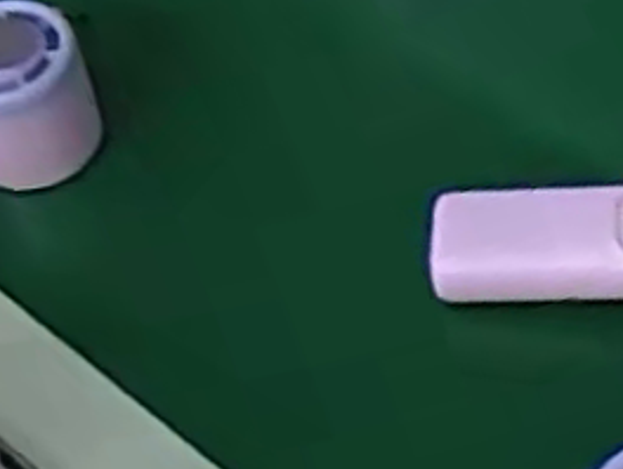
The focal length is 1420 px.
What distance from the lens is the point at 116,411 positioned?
0.511 metres

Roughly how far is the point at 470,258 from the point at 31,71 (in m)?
0.184

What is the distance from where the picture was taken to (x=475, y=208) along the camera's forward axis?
524 mm

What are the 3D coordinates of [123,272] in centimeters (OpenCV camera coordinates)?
(-9.2, 1.9, 71.3)

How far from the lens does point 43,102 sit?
0.556 metres

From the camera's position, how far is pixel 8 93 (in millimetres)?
552

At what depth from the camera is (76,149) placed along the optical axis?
0.572 m

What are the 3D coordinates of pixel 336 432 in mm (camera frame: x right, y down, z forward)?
(12, 96, 692)

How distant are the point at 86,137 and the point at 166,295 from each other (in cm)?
15.1

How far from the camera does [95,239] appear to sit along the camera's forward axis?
728mm

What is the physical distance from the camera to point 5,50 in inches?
22.01

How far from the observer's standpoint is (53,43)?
0.561m

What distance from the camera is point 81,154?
1.894ft

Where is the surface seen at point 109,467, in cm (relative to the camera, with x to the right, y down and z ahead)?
(-7.0, 8.2, 50.6)
